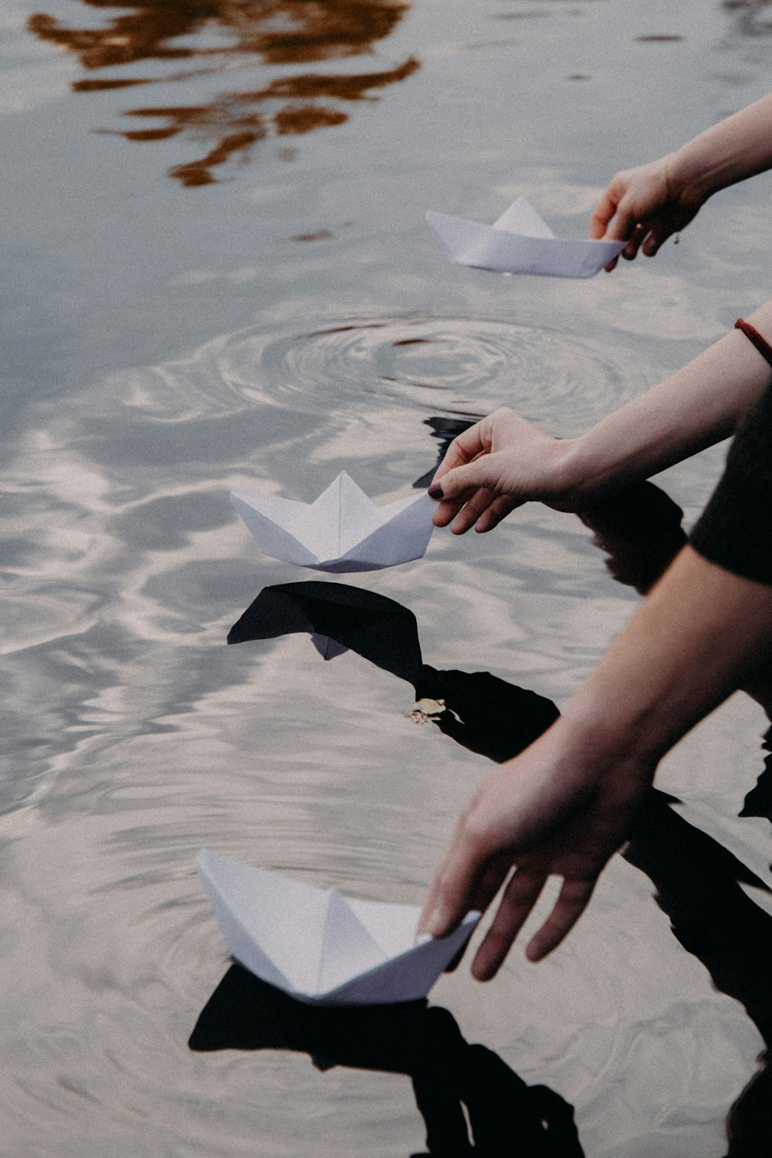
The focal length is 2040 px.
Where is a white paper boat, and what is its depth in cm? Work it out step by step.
Pixel: (323, 937)
Endpoints: (210, 900), (438, 974)
Apparent span = sqrt((438 - 210)**2 + (974 - 900)**2) = 240 px
Real span ~ 16.5 cm
Depth = focal length * real span / apparent span = 2040 * 16.5 / 240 = 140.2 cm
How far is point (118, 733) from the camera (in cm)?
167.2
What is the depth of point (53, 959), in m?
1.438
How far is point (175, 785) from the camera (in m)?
1.609
